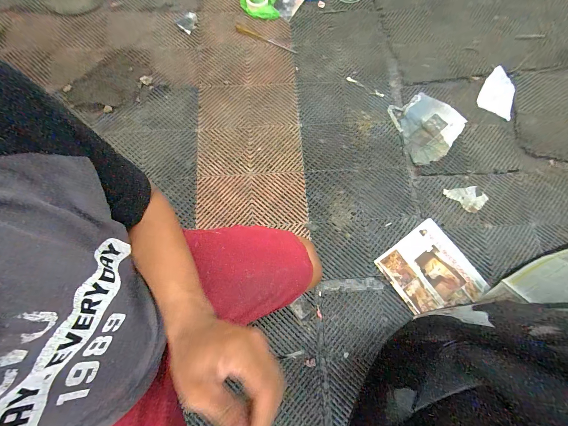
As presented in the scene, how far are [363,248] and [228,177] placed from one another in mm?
552

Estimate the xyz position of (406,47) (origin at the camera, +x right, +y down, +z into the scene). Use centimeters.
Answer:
(53.0, -71.3, 103.6)

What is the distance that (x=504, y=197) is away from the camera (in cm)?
90.3

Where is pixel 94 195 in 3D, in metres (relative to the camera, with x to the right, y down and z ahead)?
(-0.195, -0.018, 0.246)

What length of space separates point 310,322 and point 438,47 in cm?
124.1

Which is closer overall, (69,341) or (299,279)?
(69,341)

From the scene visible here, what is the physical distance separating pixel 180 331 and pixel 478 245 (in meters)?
0.993

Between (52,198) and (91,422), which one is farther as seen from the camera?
(91,422)

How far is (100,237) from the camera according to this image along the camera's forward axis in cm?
27.8

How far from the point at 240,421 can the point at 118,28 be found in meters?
1.407

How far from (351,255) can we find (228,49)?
98.6 cm

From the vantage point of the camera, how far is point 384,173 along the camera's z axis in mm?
921

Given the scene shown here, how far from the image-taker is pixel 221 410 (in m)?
0.208

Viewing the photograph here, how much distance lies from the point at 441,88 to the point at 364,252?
774 millimetres

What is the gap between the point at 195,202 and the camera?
2.856ft

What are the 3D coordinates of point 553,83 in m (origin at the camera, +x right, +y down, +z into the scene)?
(1.201, -0.577, 1.068)

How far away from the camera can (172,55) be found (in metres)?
1.027

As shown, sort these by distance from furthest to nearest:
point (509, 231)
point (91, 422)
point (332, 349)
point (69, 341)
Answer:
point (509, 231) → point (332, 349) → point (91, 422) → point (69, 341)

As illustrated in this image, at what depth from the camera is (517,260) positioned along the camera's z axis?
2.720ft

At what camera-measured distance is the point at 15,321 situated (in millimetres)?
186

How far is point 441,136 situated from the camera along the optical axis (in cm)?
94.7

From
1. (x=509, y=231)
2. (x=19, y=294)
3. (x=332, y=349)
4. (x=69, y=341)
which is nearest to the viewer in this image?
(x=19, y=294)

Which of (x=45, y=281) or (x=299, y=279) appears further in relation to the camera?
(x=299, y=279)
